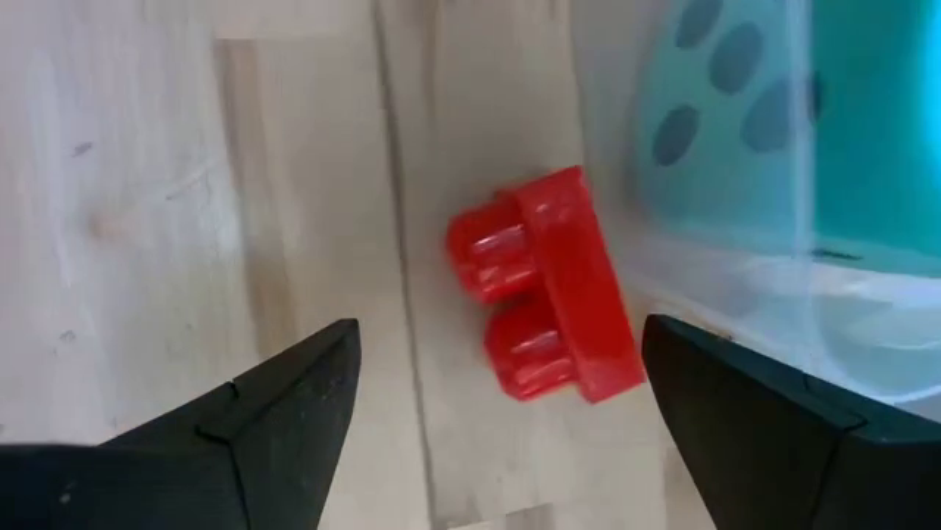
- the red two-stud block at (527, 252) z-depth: 12.7 centimeters.
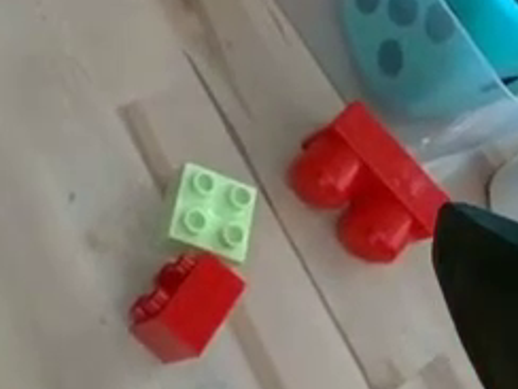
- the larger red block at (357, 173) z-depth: 28.9 centimeters.
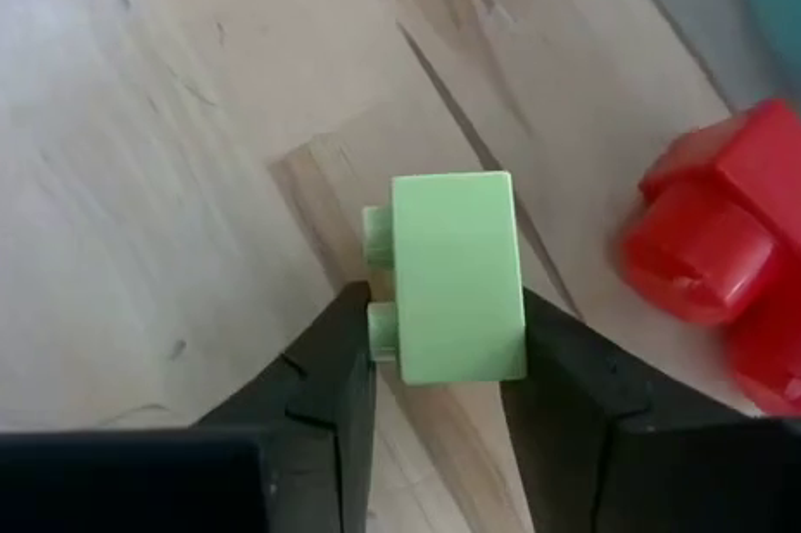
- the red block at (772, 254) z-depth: 10.7 centimeters.
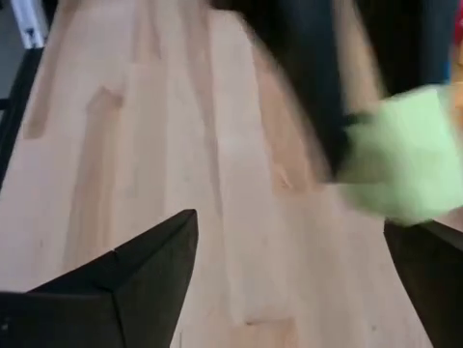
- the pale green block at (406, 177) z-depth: 7.2 centimeters.
